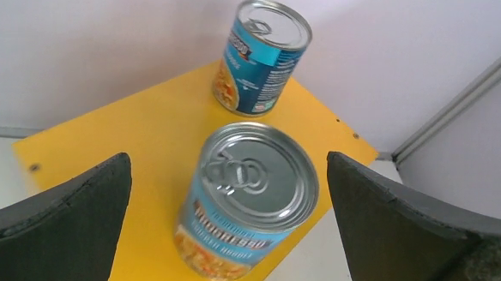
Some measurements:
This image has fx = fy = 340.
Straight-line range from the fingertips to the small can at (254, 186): 8.1 cm.
